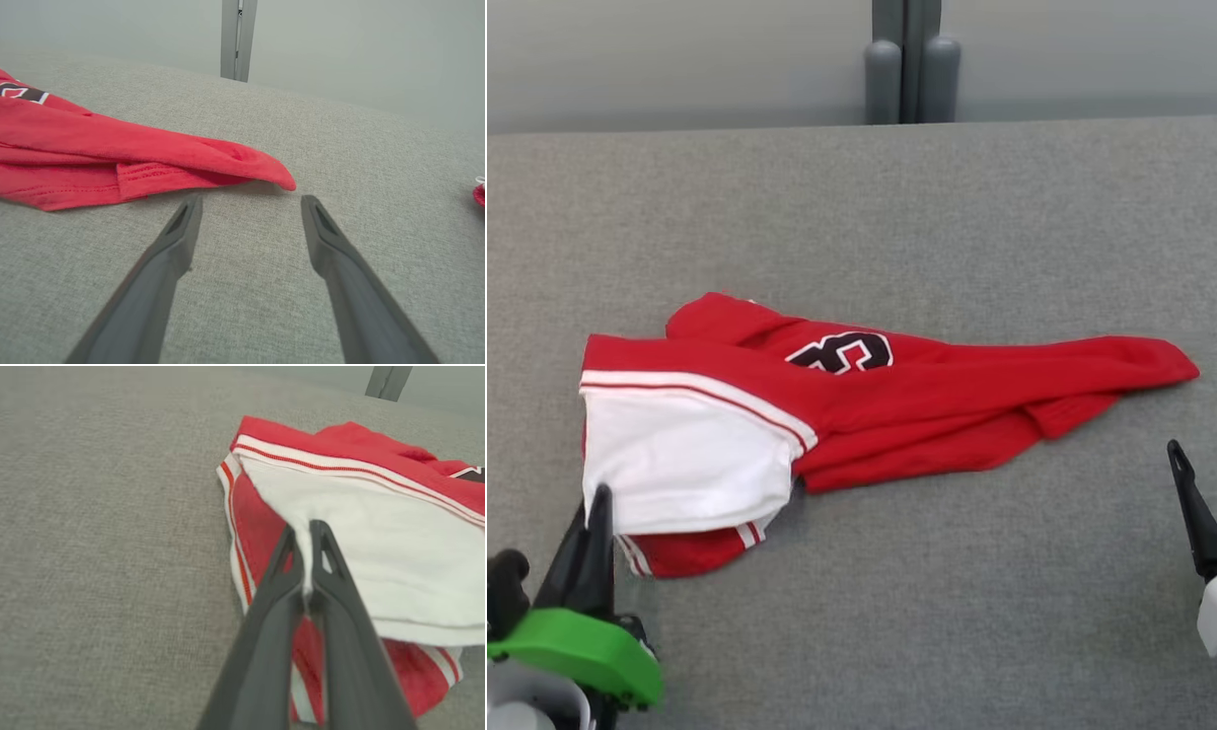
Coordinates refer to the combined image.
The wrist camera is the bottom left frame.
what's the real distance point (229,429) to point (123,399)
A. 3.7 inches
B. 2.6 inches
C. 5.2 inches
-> A.
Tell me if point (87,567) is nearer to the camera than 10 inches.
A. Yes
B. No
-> A.
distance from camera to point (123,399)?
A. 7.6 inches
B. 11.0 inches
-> B.
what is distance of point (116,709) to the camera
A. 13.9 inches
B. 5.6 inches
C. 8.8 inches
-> B.
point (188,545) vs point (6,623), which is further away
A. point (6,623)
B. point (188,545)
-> B.
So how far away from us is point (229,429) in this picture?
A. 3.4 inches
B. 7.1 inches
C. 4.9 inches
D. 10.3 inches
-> D.
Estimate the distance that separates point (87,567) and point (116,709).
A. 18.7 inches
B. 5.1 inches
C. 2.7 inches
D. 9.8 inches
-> C.
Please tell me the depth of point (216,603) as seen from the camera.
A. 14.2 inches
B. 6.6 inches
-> B.
